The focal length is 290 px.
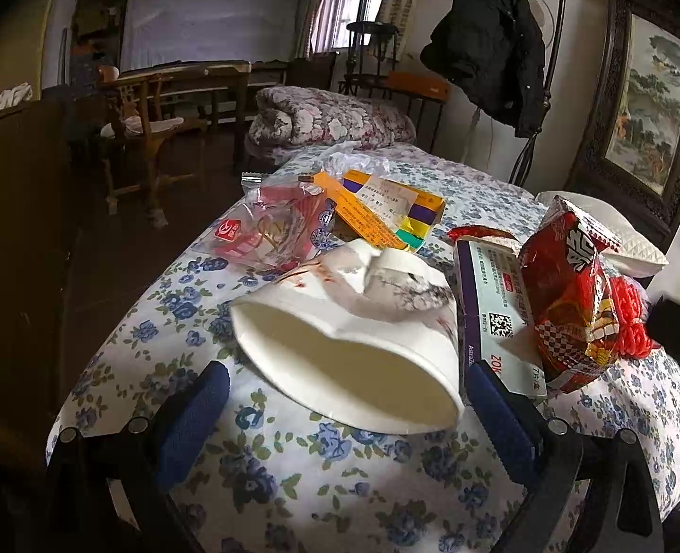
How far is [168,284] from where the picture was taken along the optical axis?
155 mm

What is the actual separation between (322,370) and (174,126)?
1.390 m

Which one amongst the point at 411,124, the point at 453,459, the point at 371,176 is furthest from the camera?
the point at 411,124

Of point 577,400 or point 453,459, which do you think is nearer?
point 453,459

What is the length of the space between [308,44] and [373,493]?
3.443 m

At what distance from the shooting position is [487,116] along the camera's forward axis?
51.38 inches

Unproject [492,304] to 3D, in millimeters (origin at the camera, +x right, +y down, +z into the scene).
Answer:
(81, 15, 141)

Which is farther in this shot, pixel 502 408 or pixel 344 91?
pixel 344 91

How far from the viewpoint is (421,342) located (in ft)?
0.292

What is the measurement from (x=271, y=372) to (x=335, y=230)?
137mm

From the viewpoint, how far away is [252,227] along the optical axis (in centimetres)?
17.9

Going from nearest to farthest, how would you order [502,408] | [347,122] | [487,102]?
[502,408]
[487,102]
[347,122]

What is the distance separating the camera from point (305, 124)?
109.3 cm

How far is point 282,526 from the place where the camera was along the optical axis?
71 millimetres

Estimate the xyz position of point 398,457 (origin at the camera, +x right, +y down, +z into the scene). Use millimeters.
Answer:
(22, 71, 97)

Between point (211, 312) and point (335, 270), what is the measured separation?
0.070 metres

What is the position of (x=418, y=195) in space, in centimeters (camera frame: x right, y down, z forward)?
(6.3, -6.5, 22.3)

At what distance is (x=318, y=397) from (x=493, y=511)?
9.0cm

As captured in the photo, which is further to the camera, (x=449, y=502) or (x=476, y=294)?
(x=476, y=294)

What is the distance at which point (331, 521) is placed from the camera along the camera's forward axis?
74mm

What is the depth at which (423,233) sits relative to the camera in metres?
0.215

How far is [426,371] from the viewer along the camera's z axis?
8.3cm

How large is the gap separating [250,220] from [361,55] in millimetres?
2254
